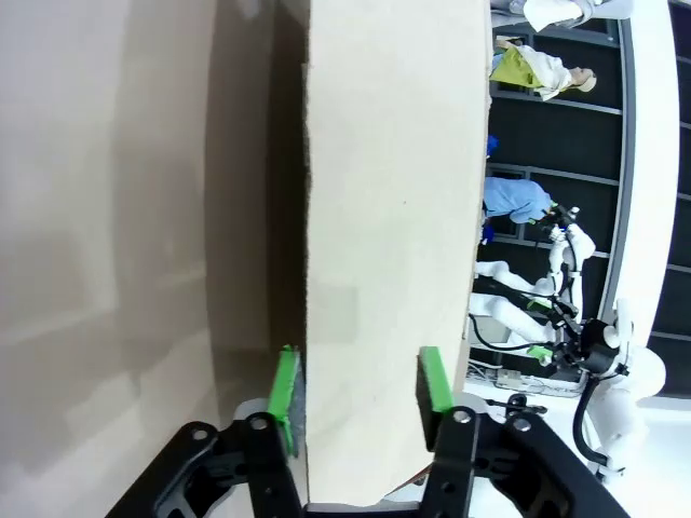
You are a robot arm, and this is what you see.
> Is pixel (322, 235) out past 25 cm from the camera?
No
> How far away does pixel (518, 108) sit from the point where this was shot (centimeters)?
389.2 cm
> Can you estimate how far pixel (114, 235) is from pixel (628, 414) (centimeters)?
77.3 cm
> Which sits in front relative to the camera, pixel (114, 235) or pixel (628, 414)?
Pixel (114, 235)
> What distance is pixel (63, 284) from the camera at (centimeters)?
9.7 cm
